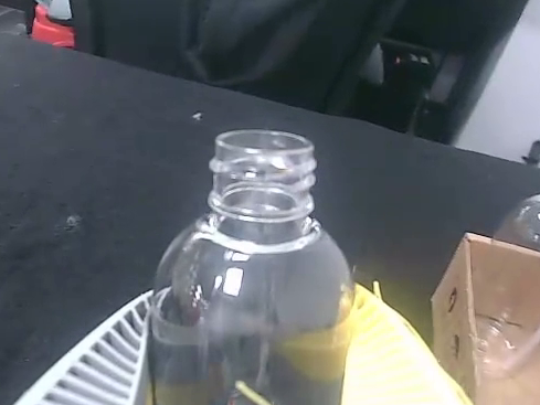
Tell me the distance from the camera to the spot at column 191, row 54.
a) 0.390 meters b) 0.765 meters
b) 0.765 meters
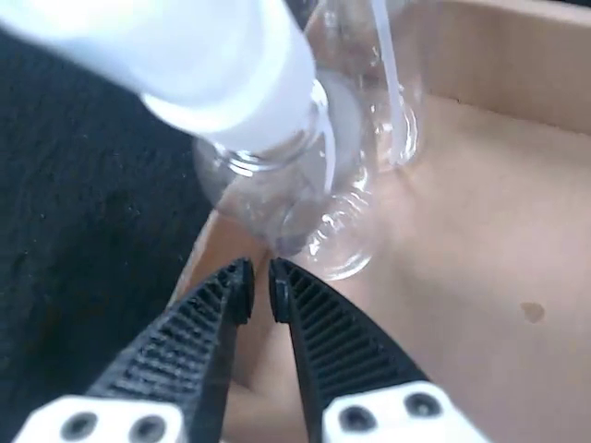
Tell me the distance from the camera to the spot at column 530, row 324.
a) 0.083 meters b) 0.140 meters
b) 0.140 meters
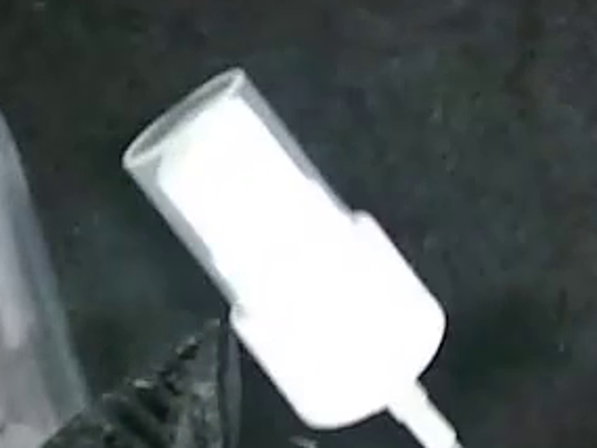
Tell me the distance from the camera to the spot at column 363, row 24.
a) 0.121 meters b) 1.108 meters c) 0.253 meters d) 0.530 meters
a) 0.121 meters
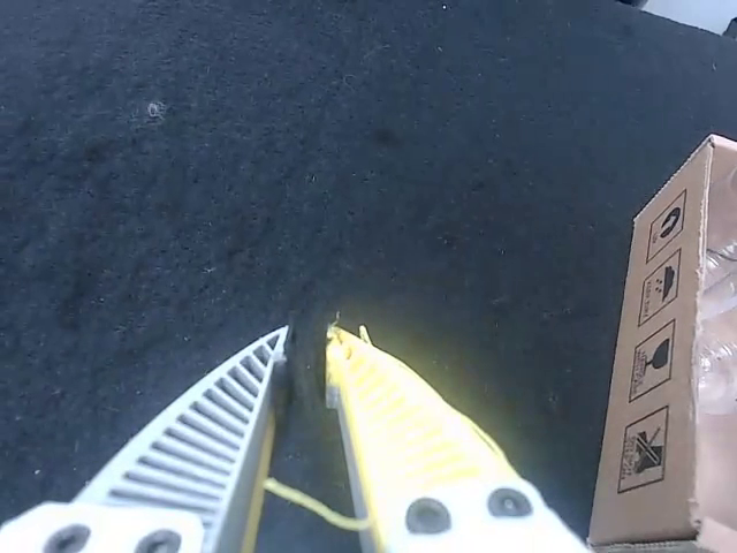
Tell me the distance from the camera to the spot at column 346, row 93.
a) 0.352 meters b) 0.526 meters
a) 0.352 meters
